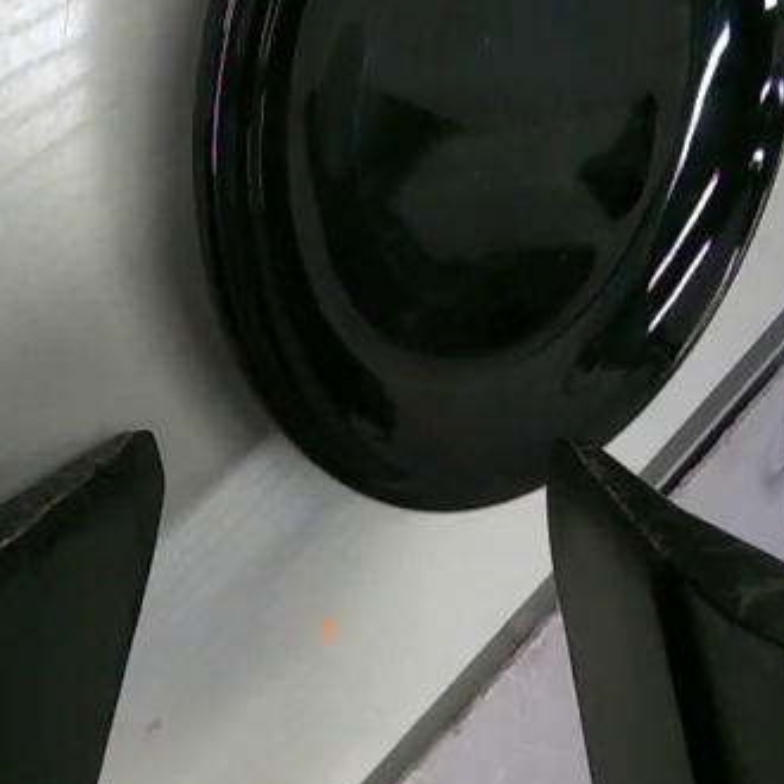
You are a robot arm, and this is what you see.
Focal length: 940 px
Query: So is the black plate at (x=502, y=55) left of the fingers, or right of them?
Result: Right.
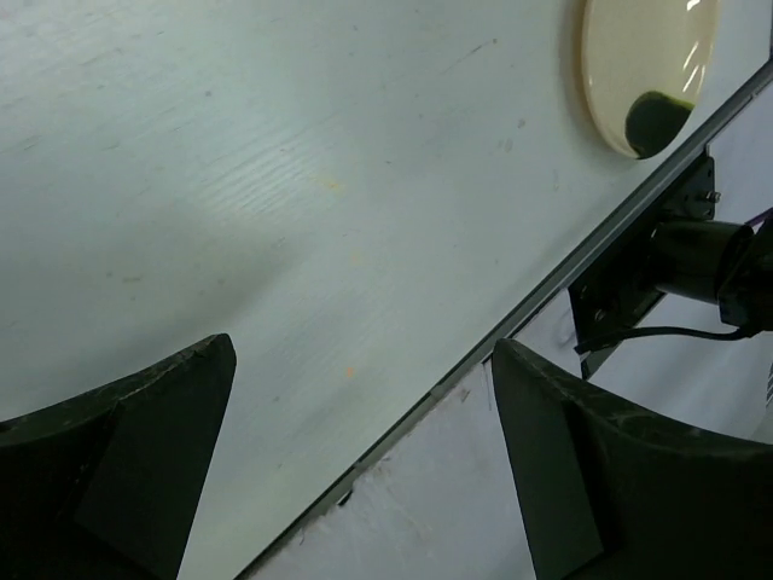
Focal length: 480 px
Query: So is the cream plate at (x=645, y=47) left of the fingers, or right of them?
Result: Right.
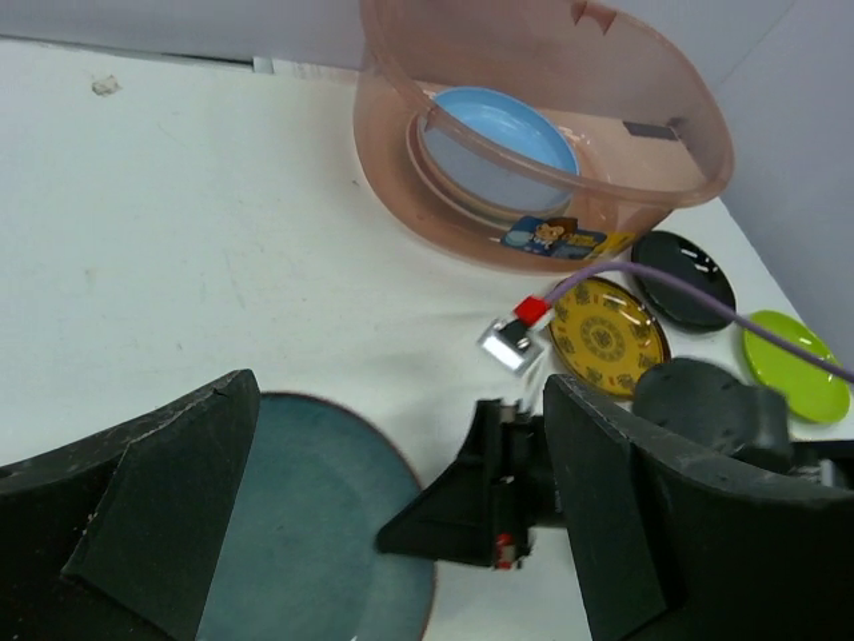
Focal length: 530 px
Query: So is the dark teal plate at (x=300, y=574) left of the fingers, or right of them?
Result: Left.
